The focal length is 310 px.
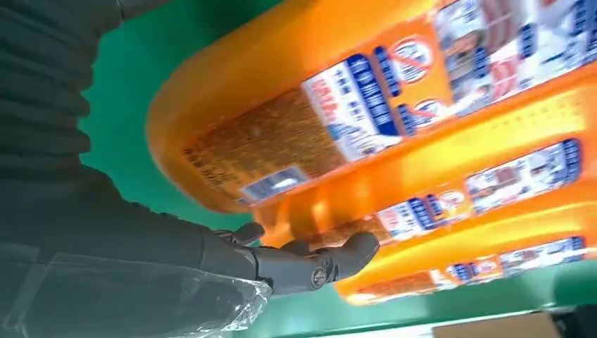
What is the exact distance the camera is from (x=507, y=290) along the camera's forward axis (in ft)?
1.453

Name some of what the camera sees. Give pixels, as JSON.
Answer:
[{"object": "bottle bases", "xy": [296, 105]}]

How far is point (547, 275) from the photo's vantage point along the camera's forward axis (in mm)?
396

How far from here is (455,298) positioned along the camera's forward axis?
18.40 inches

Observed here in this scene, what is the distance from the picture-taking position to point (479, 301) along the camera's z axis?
0.478 meters

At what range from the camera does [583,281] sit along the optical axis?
0.412 m
